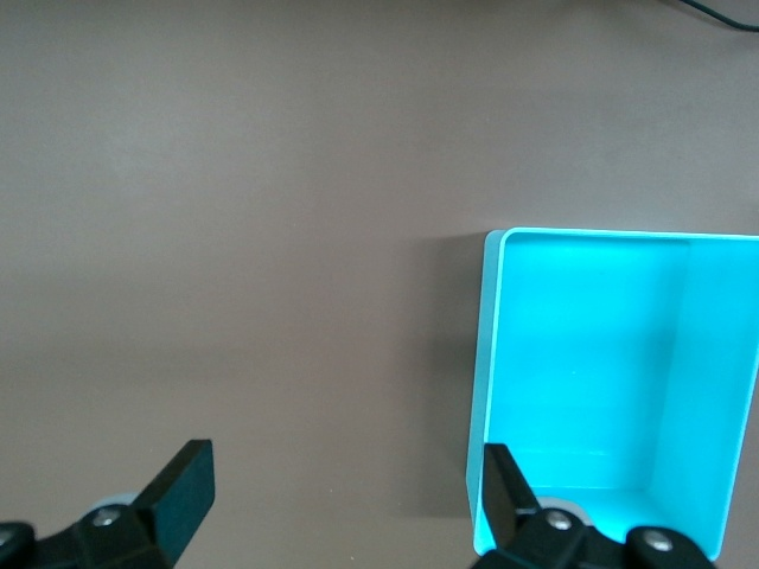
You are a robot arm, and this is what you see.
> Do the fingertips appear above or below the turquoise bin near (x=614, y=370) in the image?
The fingertips appear below the turquoise bin near (x=614, y=370) in the image.
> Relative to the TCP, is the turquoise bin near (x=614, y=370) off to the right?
yep
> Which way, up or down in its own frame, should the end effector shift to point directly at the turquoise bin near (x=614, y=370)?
Move down.
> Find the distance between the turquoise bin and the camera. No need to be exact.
That's 510 mm.
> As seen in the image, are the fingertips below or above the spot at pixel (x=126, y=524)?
In the image, the fingertips are above the spot at pixel (x=126, y=524).
